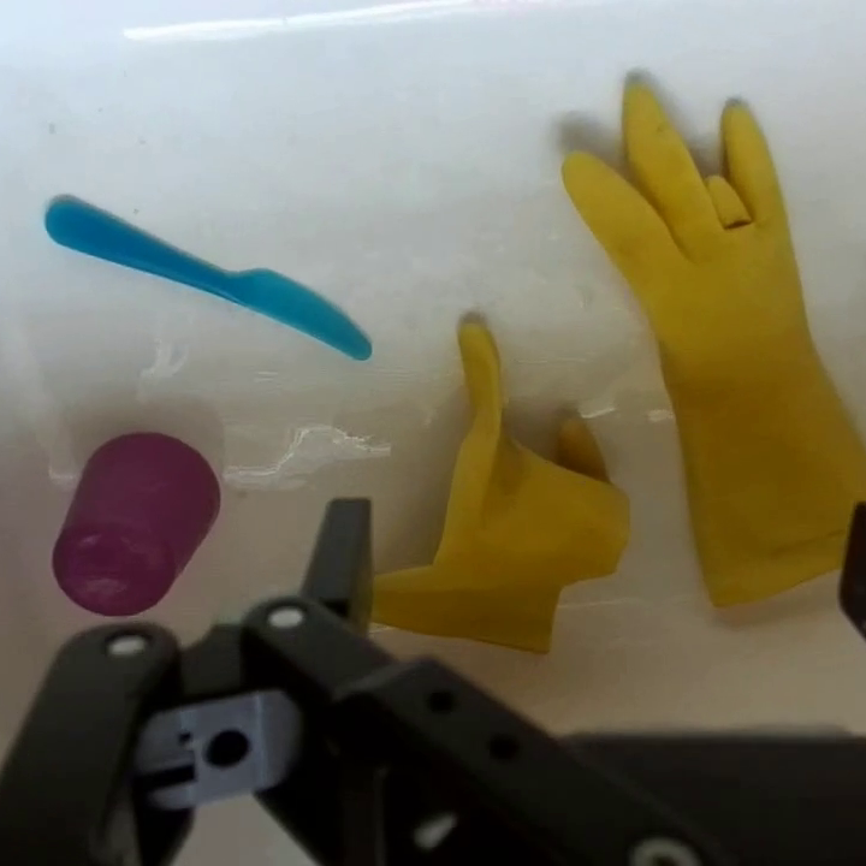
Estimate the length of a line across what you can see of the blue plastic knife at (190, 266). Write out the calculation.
Physical span ≈ 16.9 cm
Endpoints: (45, 210), (367, 336)
Apparent span = √((367 − 45)² + (336 − 210)²) = 346 px
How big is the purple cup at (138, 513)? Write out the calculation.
Physical span ≈ 10.2 cm
Endpoints: (87, 610), (178, 439)
Apparent span = √((178 − 87)² + (610 − 439)²) = 194 px
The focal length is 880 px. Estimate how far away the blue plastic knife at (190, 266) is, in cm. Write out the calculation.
Depth = focal length × physical span ÷ apparent span = 880 × 16.9 ÷ 346 = 43.0 cm
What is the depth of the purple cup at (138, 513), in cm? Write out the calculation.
Depth = focal length × physical span ÷ apparent span = 880 × 10.2 ÷ 194 = 46.3 cm
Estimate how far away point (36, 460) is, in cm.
48.3
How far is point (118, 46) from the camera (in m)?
0.404
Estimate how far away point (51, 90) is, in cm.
41.0
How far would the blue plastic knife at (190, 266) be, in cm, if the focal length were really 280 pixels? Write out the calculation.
Depth = focal length × physical span ÷ apparent span = 280 × 16.9 ÷ 346 = 13.7 cm
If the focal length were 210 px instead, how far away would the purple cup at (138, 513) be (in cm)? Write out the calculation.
Depth = focal length × physical span ÷ apparent span = 210 × 10.2 ÷ 194 = 11.0 cm
